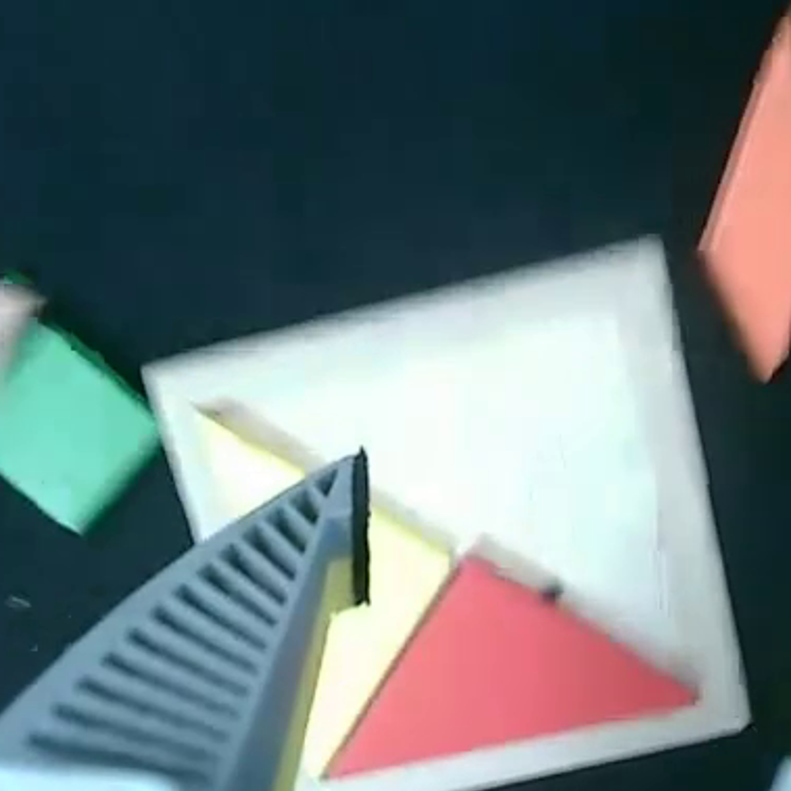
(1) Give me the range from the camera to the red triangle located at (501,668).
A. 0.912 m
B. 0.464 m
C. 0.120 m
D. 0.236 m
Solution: D. 0.236 m
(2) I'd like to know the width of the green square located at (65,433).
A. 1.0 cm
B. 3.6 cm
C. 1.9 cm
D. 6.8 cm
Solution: B. 3.6 cm
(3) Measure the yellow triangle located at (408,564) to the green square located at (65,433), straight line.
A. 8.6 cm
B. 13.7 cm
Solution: A. 8.6 cm
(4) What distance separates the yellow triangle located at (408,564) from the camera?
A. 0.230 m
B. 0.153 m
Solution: A. 0.230 m
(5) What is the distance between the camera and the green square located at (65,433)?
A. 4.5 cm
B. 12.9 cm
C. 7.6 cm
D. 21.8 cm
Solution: D. 21.8 cm
